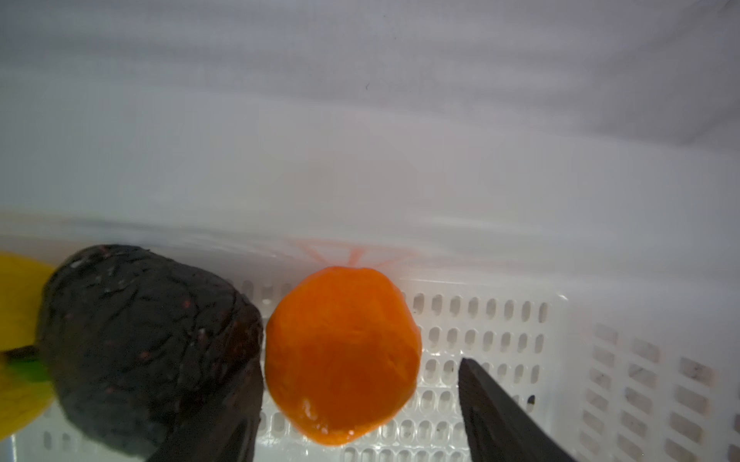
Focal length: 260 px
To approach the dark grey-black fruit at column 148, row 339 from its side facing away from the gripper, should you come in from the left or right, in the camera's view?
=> Left
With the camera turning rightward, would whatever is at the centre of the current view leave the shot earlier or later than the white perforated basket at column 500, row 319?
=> Earlier
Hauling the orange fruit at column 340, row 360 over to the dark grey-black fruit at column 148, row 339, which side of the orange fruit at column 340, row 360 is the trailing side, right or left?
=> Right
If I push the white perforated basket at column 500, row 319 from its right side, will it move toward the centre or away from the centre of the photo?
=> Toward the centre
